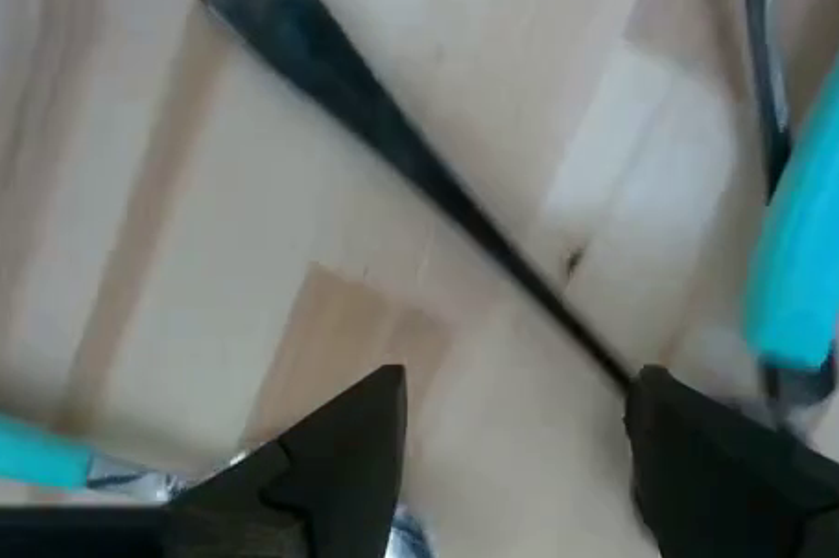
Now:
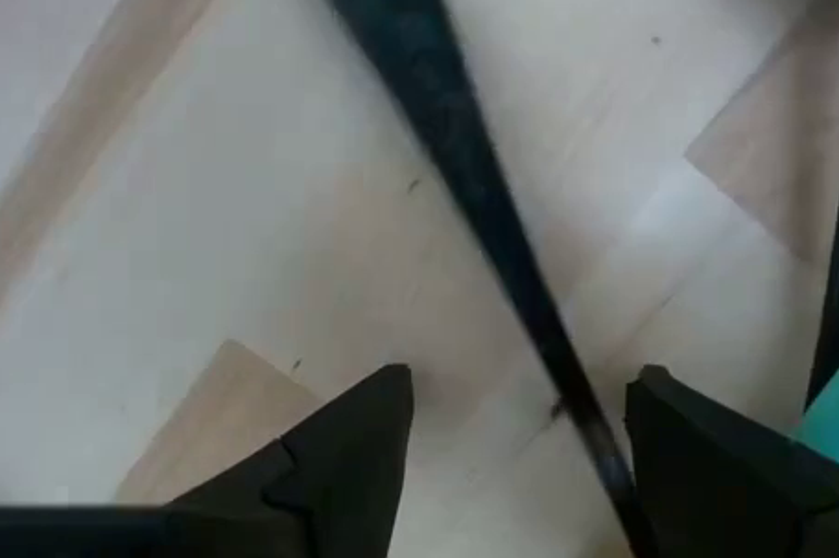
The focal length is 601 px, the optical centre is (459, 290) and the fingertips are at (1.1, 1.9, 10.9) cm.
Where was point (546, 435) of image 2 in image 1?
[568, 284]
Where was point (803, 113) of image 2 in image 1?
out of view
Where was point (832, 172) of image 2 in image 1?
[741, 22]
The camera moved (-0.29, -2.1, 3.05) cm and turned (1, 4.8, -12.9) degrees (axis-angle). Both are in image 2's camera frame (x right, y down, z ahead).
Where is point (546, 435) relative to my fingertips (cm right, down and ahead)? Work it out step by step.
Same point in image 1: (568, 284)
Lens distortion: small
Corrected for the turn = (568, 284) rotated by (-1, -4.8, 12.9) degrees = (515, 313)
Parallax in y = 313 − 435 = -122 px
Pixels from centre = 313 − 290 = 23 px
Depth = (focal length × move down − pixels from centre × move ahead) / parallax = (601 × (-2.1) − 23 × 3.05) / (-122) = (-1262.1 − 70.15) / (-122) = -1332.25 / (-122) = 10.9 cm
Right of the camera = (x − centre x) × depth / focal length = (546 − 459) × 10.9 / 601 = 1.6 cm
Down from the camera = (y − centre y) × depth / focal length = (435 − 290) × 10.9 / 601 = 2.6 cm
Offset = (right, down, depth) − fingertips = (1.6, 2.6, 10.9) − (1.1, 1.9, 10.9) = (0.5, 0.7, 0.0) cm
Would closing now pinch that exact spot? yes
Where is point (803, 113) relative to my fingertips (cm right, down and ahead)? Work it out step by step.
Same point in image 1: out of view, so can't triangulate
Estimated depth ≈ 9.9 cm
Right of the camera = (x − centre x) × depth / focal length = (803 − 459) × 9.9 / 601 = 5.7 cm
Down from the camera = (y − centre y) × depth / focal length = (113 − 290) × 9.9 / 601 = -2.9 cm
Offset = (right, down, depth) − fingertips = (5.7, -2.9, 9.9) − (1.1, 1.9, 10.9) = (4.6, -4.8, -1.0) cm
Would closing now pinch that exact spot? no
